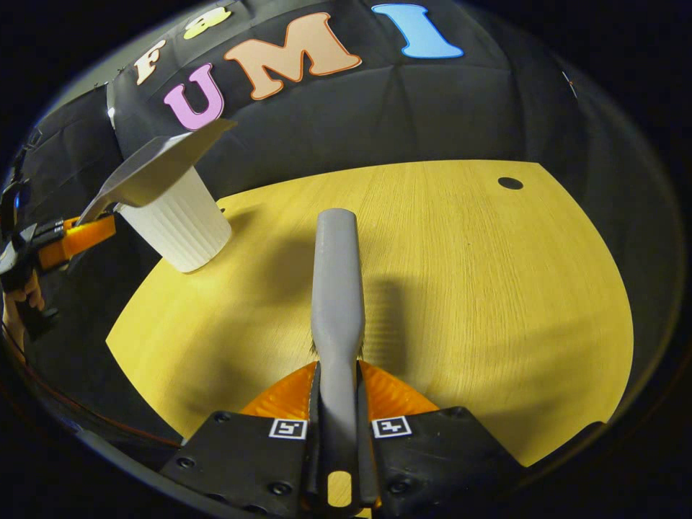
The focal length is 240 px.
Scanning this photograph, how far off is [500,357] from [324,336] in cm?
17.3

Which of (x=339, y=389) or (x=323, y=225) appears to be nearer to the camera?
(x=339, y=389)

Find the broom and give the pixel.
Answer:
(336, 288)

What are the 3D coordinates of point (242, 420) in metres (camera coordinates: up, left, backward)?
(-0.068, 0.038, -0.061)

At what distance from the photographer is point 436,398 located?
0.510 feet

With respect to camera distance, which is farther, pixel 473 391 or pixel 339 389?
pixel 473 391

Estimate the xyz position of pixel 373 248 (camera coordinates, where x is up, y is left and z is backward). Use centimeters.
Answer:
(1.8, -3.9, -32.5)

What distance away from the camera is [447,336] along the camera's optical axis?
0.199 m

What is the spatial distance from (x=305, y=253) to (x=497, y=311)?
0.278 m

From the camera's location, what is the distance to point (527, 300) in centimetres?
19.5

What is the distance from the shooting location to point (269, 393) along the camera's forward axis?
9.0cm

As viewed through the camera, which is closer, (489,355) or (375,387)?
(375,387)

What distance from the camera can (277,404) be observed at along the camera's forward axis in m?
0.083

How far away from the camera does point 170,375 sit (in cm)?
22.8

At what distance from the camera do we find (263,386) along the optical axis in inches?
7.90

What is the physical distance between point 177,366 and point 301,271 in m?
0.255

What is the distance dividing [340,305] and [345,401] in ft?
0.192

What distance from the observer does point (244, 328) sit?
0.271 metres
